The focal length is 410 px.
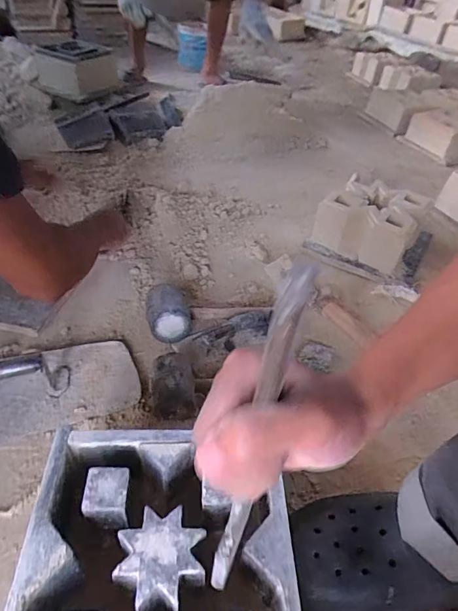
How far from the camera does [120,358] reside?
64.5 cm

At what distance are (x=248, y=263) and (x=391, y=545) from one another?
1.990 ft

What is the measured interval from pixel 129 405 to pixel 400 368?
43.1cm

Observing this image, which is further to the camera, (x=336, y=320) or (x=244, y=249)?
(x=244, y=249)

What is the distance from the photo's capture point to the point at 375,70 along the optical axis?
236.3 centimetres

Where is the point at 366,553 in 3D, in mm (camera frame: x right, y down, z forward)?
(136, 246, 406)

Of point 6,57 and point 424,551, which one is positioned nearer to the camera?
point 424,551

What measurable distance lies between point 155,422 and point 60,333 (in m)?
0.229

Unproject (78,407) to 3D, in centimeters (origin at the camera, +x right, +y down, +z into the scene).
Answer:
(-21.5, 14.5, 58.3)

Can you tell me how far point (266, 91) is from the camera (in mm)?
1440

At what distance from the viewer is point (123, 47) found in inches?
69.97

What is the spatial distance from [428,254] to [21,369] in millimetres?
906

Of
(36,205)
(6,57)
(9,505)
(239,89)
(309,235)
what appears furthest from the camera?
(6,57)

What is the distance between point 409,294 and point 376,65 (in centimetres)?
215.1

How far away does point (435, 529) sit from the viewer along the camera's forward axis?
34.7 cm

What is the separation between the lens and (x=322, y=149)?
4.820 feet

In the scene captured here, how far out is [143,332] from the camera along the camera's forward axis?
69.8cm

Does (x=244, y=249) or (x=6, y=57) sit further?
(x=6, y=57)

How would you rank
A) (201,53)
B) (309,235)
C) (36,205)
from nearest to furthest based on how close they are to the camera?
(36,205)
(309,235)
(201,53)

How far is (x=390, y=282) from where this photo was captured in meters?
0.890

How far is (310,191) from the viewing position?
1.218 meters

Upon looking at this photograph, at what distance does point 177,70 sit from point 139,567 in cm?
203.1

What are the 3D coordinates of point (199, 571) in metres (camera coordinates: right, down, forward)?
(-0.025, 0.222, 0.342)
